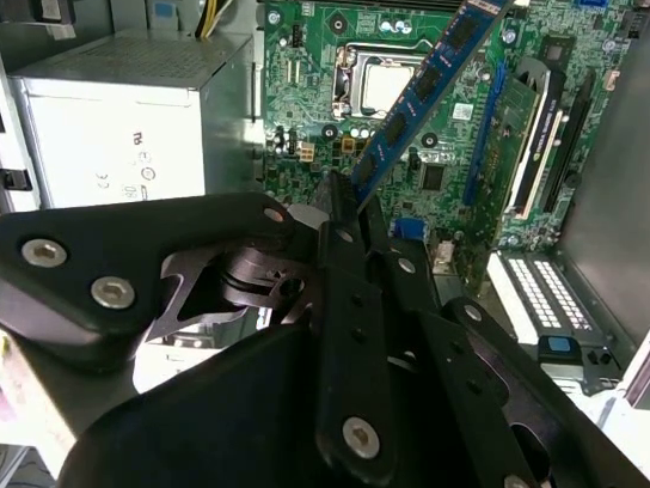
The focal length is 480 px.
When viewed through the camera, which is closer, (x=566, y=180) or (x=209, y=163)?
(x=209, y=163)

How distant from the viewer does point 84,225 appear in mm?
84

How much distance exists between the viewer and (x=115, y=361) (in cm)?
7.3

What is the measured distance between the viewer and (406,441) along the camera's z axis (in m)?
0.080

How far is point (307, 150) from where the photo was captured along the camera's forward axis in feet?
1.171

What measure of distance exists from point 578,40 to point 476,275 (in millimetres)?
171

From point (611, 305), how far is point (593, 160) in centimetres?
10.6

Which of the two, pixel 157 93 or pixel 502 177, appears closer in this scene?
pixel 157 93

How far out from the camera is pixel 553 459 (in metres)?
0.096

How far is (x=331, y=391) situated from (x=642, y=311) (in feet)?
0.965

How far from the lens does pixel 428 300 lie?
0.377 ft

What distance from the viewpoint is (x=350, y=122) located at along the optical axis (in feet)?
1.134

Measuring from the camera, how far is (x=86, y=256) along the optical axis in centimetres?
7.8

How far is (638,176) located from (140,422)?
334 mm

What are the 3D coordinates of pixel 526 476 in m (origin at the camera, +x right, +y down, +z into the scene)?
(0.031, 0.035, 0.073)

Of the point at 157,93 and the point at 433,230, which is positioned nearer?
the point at 157,93

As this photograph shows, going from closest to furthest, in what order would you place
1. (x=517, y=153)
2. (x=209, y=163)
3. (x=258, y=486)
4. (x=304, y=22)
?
(x=258, y=486) < (x=209, y=163) < (x=517, y=153) < (x=304, y=22)

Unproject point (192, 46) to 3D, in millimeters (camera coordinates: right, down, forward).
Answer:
(-80, -120, 281)

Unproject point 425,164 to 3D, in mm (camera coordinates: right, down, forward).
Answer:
(77, -61, 363)

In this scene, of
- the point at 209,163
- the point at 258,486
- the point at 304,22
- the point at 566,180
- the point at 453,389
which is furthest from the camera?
the point at 566,180

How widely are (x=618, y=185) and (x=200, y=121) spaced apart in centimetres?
27.9

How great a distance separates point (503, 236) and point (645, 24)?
0.172 m

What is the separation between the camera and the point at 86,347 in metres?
0.070
